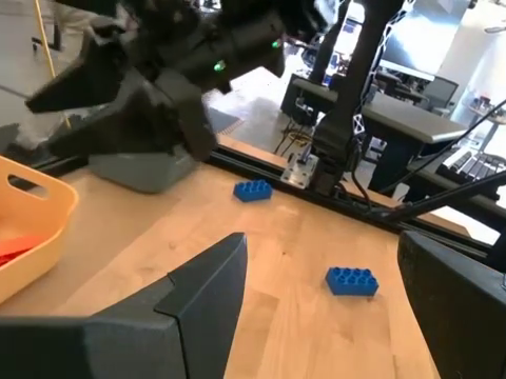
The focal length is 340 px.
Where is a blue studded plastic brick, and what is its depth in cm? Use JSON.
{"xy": [352, 282], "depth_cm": 44.1}
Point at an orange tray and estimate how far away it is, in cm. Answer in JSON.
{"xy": [26, 214], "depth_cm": 34.6}
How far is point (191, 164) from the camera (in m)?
0.587
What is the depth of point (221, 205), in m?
0.545
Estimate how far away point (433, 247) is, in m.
0.090
